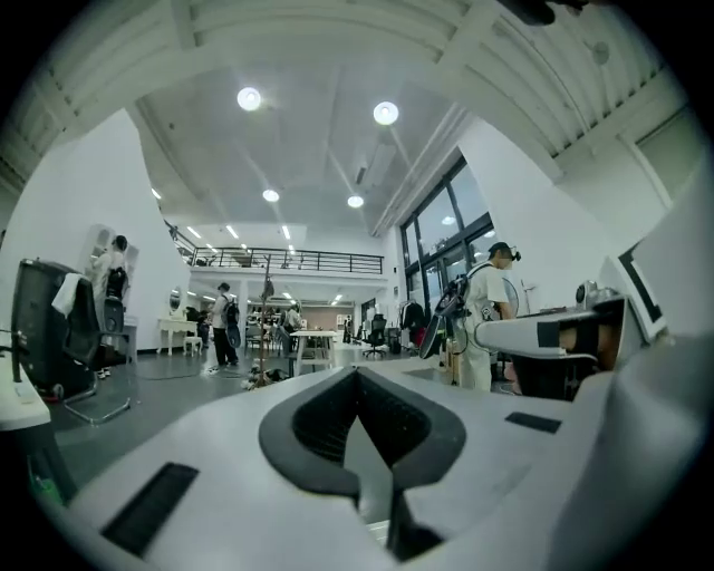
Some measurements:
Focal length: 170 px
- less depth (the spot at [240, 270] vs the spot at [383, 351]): The spot at [383, 351].
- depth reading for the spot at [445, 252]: 3.89 m.
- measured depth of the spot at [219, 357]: 2.61 m.
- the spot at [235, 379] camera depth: 1.97 m.
